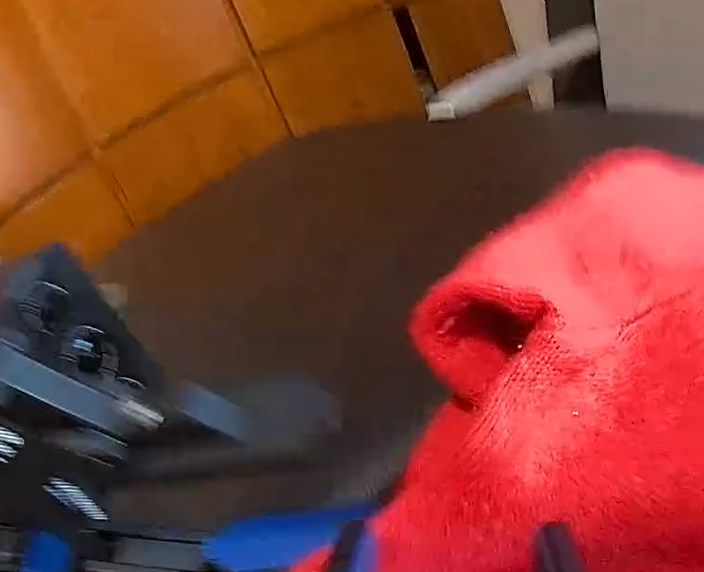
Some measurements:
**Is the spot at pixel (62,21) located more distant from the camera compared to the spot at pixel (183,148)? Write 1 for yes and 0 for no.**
0

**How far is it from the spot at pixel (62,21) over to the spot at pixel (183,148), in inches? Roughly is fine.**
15 in

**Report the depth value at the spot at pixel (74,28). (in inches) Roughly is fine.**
36 in

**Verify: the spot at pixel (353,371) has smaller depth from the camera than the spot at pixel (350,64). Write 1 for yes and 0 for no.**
1

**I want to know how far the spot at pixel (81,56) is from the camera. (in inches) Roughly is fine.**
37 in

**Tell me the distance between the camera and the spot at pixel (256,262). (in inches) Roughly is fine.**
20 in

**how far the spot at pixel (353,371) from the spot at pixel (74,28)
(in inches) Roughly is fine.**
40 in

